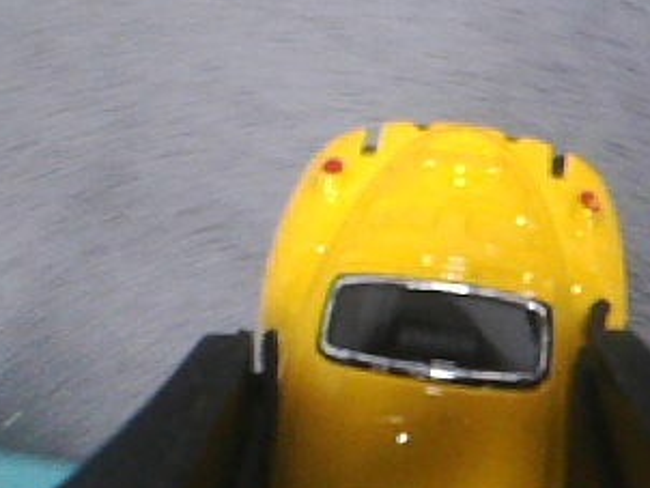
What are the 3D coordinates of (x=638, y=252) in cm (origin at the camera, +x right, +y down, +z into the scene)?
(9.7, 0.3, 32.2)

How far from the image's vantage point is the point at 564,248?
12.1 cm

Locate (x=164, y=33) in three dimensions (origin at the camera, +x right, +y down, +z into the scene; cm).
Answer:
(-6.3, -8.3, 41.6)

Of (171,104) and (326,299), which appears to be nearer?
(326,299)

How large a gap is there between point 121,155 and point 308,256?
0.992 feet

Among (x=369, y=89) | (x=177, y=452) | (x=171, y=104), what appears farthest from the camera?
(x=171, y=104)

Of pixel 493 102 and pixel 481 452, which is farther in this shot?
pixel 493 102

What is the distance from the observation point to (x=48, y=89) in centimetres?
43.5

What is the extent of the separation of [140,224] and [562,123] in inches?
6.41

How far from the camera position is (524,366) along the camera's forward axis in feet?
0.374

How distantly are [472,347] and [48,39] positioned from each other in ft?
1.193

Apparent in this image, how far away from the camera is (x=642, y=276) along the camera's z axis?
0.320 m

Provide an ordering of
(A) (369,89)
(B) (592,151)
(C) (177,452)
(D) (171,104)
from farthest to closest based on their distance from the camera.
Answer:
(D) (171,104) → (A) (369,89) → (B) (592,151) → (C) (177,452)

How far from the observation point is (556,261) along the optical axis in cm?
12.0

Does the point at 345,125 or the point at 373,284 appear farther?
the point at 345,125

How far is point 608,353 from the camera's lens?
0.110 m

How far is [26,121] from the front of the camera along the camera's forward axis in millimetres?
437

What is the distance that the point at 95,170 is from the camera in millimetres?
417

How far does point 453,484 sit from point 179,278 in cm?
28.7

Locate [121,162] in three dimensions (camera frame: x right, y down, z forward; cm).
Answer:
(-7.8, -3.2, 41.3)

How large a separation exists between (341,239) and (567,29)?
24.8cm

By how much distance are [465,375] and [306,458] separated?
0.020m

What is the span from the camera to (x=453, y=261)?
117mm
